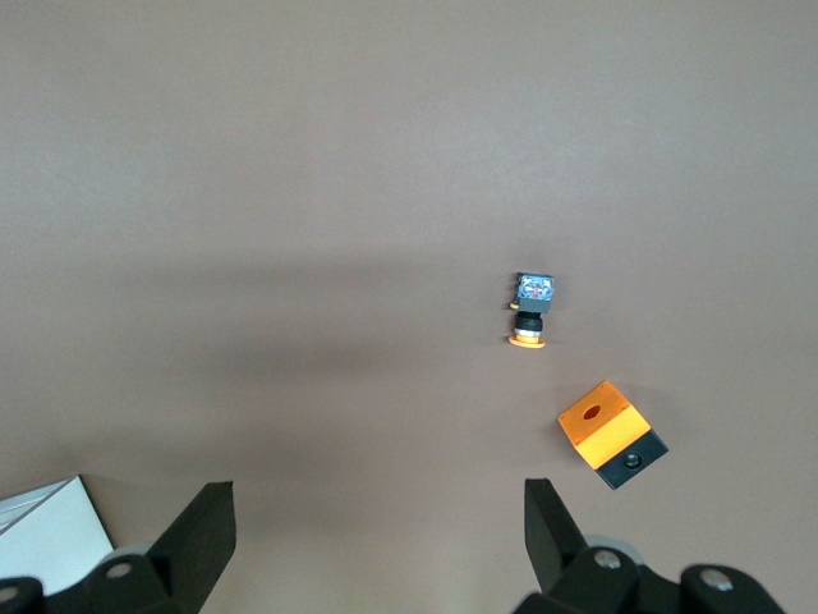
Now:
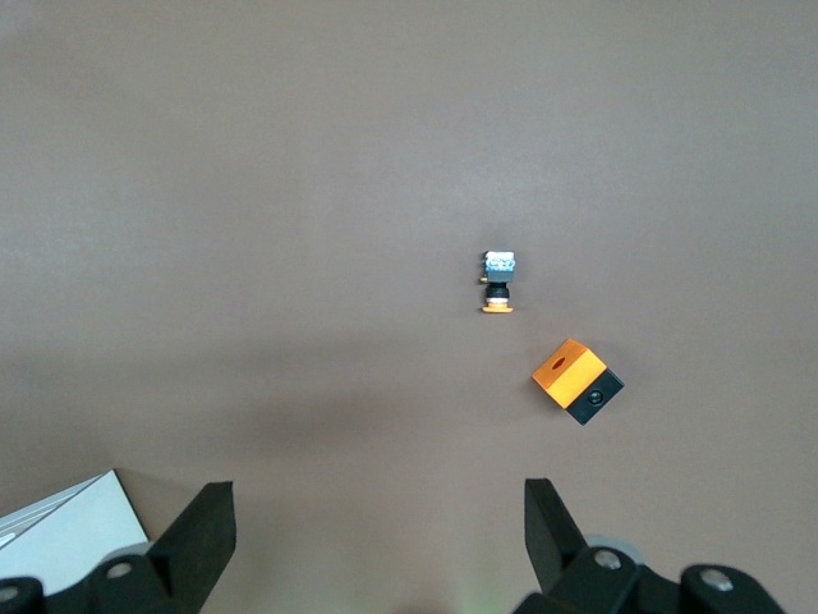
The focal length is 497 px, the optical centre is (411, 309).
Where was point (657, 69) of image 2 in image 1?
[762, 63]
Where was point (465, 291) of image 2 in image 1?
[491, 315]
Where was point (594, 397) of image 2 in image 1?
[631, 460]
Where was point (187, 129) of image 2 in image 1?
[173, 94]
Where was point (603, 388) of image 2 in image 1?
[643, 451]
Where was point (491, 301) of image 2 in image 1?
[520, 333]
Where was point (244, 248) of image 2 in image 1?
[235, 243]
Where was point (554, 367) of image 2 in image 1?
[585, 416]
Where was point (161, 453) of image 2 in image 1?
[133, 462]
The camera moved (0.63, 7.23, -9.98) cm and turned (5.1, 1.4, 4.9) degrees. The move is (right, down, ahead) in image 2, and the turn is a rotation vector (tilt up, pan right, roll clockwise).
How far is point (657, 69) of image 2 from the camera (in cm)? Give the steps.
Match in image 1: (762, 63)
Lens distortion: small
With the camera's turn undone = (762, 63) rotated by (-5.1, -1.4, -4.9) degrees = (711, 93)
Disparity in x = 711 − 657 = 54 px
Pixels from centre = 711 − 411 = 300 px
Depth = (focal length × move right − pixels from centre × move ahead) ÷ disparity = (497 × 0.63 − 300 × (-9.98)) ÷ 54 = (313.11 − (-2994)) ÷ 54 = 3307.11 ÷ 54 = 61.2 cm
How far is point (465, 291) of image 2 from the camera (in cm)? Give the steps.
Match in image 1: (491, 315)
Lens distortion: small
With the camera's turn undone = (491, 315) rotated by (-5.1, -1.4, -4.9) degrees = (481, 353)
Disparity in y = 353 − 291 = 62 px
Pixels from centre = 353 − 309 = 44 px
Depth = (focal length × move down − pixels from centre × move ahead) ÷ disparity = (497 × 7.23 − 44 × (-9.98)) ÷ 62 = (3593.31 − (-439.12)) ÷ 62 = 4032.43 ÷ 62 = 65.0 cm
